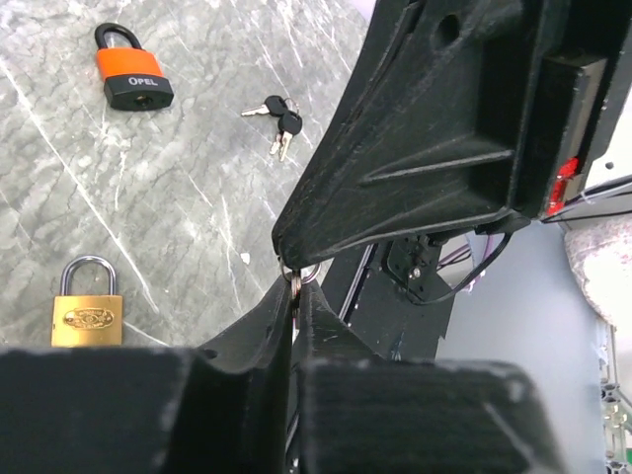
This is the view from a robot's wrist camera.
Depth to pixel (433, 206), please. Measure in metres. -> The camera is 0.134 metres from pixel (433, 206).
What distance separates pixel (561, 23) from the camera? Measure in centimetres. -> 9.9 centimetres, roughly.
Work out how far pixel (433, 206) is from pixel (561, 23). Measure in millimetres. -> Straight line: 61 millimetres.
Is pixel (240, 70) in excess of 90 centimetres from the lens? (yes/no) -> No.
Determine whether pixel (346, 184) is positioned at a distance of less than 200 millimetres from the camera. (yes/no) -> Yes.
